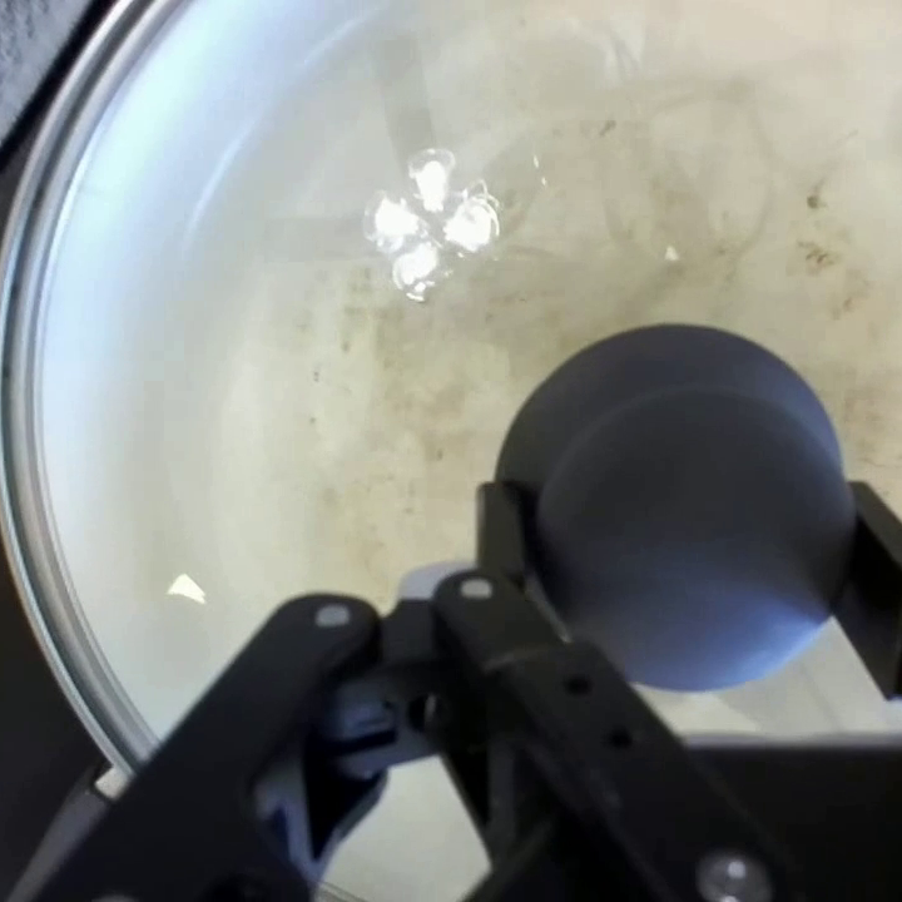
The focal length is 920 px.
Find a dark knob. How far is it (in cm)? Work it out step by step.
Location: (680, 502)
Endpoints: (562, 364), (808, 638)
Size in pixels = √((808 − 562)² + (638 − 364)²) = 368 px
Real size ≈ 6.4 cm
Distance from the camera = focal length × real size ÷ size in pixels = 920 × 6.4 ÷ 368 = 16.0 cm
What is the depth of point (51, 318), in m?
0.191
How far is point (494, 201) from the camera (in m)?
0.250
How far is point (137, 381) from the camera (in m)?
0.227
